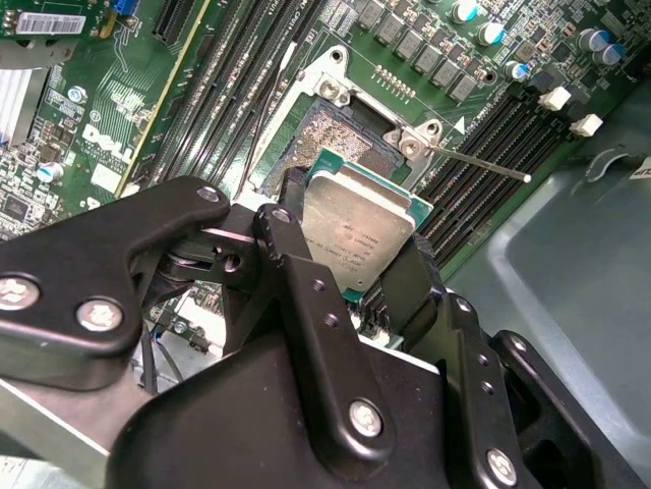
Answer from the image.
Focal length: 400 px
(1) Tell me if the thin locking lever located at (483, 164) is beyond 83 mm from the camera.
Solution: Yes
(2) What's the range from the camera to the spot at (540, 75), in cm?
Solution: 16.2 cm
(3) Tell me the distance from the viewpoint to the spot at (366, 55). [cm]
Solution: 17.8 cm
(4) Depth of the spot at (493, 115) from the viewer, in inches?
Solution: 7.2 in
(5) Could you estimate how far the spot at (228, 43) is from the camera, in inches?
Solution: 6.9 in
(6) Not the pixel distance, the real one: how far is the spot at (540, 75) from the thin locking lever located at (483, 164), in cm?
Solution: 5.2 cm
